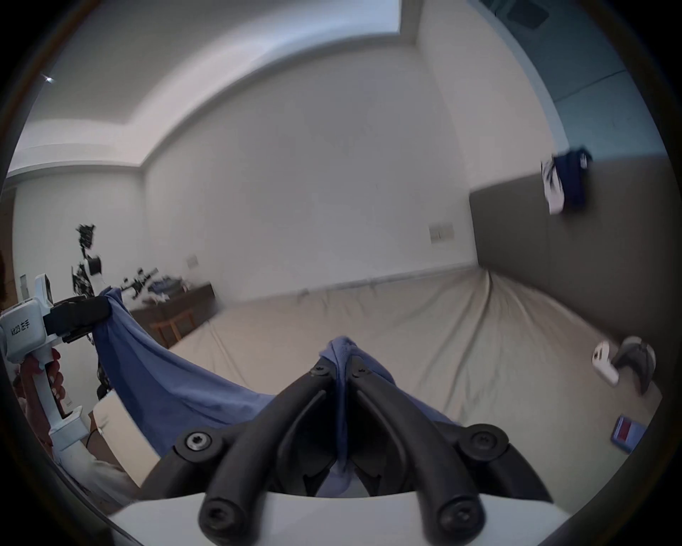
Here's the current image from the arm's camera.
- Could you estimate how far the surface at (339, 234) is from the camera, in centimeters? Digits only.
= 138.1
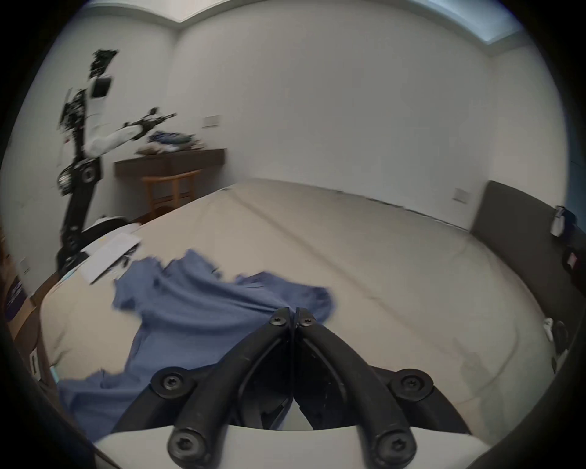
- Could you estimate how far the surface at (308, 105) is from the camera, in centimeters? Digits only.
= 99.5
